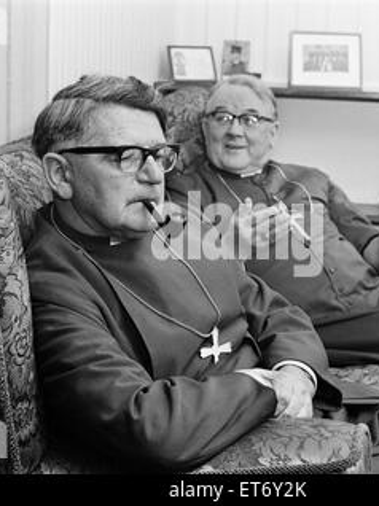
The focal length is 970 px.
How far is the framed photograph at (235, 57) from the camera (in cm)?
400.8
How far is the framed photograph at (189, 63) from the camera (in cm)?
391.6
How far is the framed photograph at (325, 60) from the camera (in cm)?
390.8
